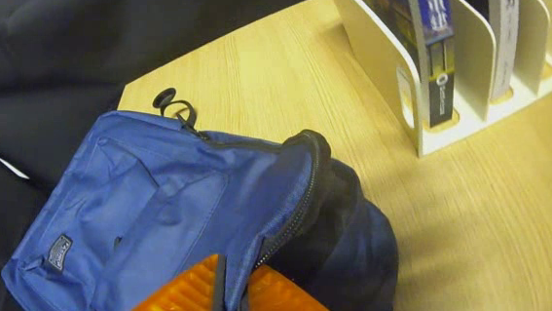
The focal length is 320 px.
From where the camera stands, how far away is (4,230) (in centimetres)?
53.3

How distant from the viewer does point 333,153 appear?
0.347 metres

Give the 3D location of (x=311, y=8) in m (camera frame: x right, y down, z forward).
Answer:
(0.080, -0.325, 0.552)

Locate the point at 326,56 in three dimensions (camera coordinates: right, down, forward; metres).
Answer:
(0.082, -0.171, 0.456)

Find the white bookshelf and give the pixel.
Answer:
(381,54)

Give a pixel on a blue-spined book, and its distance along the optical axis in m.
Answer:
(424, 5), 0.193 m

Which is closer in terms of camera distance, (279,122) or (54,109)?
(279,122)

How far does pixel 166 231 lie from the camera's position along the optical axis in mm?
262

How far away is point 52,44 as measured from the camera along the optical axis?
48.6 centimetres

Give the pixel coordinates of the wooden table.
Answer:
[536, 199]

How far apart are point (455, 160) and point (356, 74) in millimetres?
198

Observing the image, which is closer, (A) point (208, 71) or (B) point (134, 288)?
(B) point (134, 288)

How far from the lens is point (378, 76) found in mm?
342

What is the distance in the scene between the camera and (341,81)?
413mm

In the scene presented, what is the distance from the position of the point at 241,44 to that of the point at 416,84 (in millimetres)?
436

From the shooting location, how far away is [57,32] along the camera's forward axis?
0.472 m

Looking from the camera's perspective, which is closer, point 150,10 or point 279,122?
point 279,122

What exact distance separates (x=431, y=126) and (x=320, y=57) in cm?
23.1

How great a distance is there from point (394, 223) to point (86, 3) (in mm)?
638

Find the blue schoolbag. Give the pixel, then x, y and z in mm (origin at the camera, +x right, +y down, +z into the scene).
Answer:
[147,214], at (-123, 68, 282)

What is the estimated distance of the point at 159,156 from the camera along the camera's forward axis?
32.6 cm
